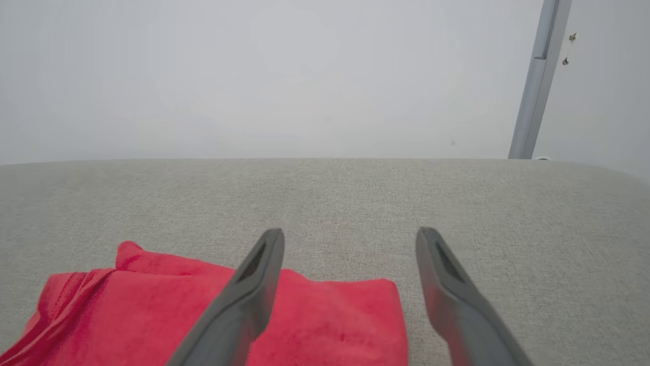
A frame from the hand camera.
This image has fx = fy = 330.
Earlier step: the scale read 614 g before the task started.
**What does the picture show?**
A gripper's two dark fingers reach over a grey surface with a folded red cloth on it, in front of a pale wall.

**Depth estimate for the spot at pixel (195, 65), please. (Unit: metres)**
0.573 metres.

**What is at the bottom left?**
It is a piece of red fabric, loosely folded.

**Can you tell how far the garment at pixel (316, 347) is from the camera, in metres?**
0.168 metres.

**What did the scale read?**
614 g

